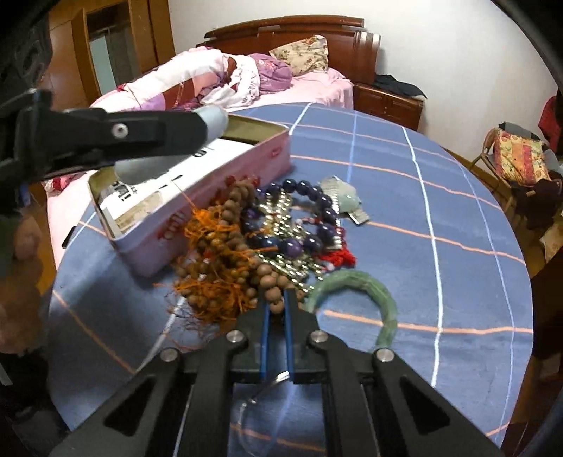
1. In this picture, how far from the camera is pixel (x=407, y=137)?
27.4 centimeters
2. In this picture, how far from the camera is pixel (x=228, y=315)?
12.0 centimeters
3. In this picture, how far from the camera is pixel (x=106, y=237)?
17.3 centimeters
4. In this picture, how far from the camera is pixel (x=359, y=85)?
118.2 centimeters
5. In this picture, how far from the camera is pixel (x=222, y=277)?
11.9 centimeters
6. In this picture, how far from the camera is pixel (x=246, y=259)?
11.5 centimeters
